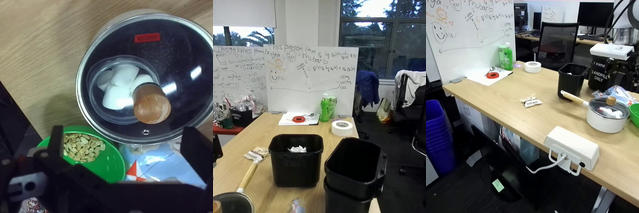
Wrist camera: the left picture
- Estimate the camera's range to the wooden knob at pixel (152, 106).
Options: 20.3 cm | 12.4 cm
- 20.3 cm
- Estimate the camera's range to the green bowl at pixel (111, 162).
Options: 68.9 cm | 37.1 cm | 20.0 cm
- 37.1 cm
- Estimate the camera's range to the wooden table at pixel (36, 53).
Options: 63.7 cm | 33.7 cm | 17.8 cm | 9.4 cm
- 33.7 cm
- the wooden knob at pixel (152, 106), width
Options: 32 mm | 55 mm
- 32 mm
